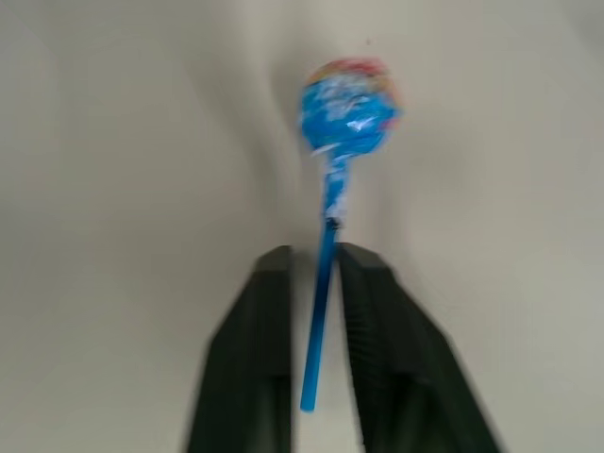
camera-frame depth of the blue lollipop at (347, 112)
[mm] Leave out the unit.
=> 90
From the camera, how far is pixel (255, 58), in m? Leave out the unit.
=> 0.115
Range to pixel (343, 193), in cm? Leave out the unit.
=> 10.6
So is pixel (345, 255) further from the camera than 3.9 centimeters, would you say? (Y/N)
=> Y
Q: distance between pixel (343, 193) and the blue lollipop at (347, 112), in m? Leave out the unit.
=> 0.025
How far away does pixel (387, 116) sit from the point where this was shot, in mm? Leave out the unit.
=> 93
